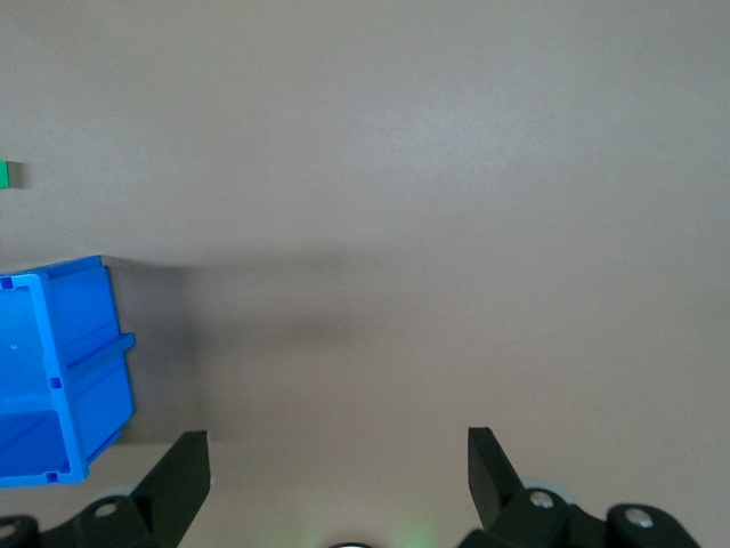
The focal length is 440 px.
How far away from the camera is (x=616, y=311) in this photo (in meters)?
0.600

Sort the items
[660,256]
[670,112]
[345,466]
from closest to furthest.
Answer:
[670,112]
[660,256]
[345,466]

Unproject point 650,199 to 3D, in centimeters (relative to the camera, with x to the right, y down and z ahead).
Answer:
(36.8, -10.0, 56.9)

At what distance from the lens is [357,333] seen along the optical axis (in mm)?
620

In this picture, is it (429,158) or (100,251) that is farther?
(100,251)

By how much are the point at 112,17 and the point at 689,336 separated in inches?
34.14

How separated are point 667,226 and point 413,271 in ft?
1.112

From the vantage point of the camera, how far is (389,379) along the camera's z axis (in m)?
0.633

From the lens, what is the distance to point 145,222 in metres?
0.599

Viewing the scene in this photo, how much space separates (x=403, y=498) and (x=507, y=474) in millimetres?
624

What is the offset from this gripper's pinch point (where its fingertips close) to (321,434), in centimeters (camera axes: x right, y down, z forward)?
(-5.9, 17.5, 49.0)

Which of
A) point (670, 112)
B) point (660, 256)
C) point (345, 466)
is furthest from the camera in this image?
point (345, 466)

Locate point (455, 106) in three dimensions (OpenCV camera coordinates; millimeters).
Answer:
(111, -213, 555)

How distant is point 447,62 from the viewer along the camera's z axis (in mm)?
544

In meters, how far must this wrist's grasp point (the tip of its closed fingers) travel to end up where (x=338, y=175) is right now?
0.457

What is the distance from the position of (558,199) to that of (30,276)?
62.2cm

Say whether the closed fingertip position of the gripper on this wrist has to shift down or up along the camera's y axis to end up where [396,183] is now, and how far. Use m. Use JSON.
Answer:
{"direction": "up", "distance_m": 0.181}

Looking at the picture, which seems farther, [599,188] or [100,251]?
[100,251]

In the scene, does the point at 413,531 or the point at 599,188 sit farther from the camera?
the point at 413,531

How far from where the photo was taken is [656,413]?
629 mm

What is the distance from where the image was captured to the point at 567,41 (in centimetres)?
53.4

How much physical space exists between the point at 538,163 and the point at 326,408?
44.6 centimetres

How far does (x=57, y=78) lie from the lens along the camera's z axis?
56.4 cm

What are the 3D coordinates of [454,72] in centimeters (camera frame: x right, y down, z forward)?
(10.8, -25.3, 54.6)

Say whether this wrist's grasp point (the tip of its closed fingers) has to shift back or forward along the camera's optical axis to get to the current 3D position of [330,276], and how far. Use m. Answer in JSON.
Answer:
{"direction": "forward", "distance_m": 0.441}

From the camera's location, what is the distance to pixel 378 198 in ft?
1.909

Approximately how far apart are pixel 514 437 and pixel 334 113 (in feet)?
1.706
